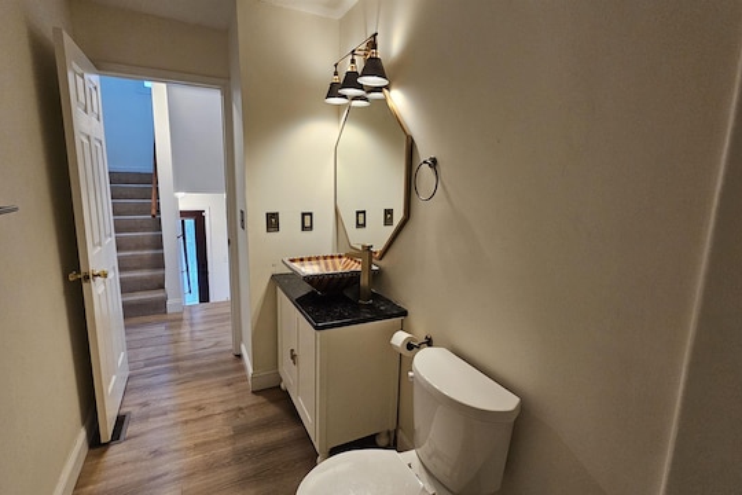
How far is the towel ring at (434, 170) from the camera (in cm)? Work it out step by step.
Opposite edges: (427, 157), (426, 201)
True span ≈ 18.5 cm
Span in the image = √((427 − 426)² + (201 − 157)²) = 44 px
Focal length ≈ 360 px
Depth = focal length × true span ÷ span in the image = 360 × 18.5 ÷ 44 = 151.4 cm
